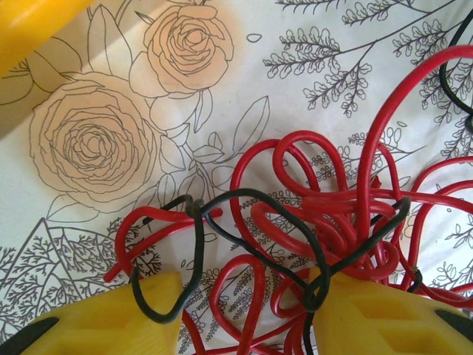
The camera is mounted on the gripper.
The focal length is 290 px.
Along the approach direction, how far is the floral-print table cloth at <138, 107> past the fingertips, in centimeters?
Approx. 2.0 cm.
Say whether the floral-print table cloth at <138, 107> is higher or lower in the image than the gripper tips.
In the image, the floral-print table cloth at <138, 107> appears higher than the gripper tips.
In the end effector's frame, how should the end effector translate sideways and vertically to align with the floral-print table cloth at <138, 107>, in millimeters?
Shift 33 mm left and 53 mm up.
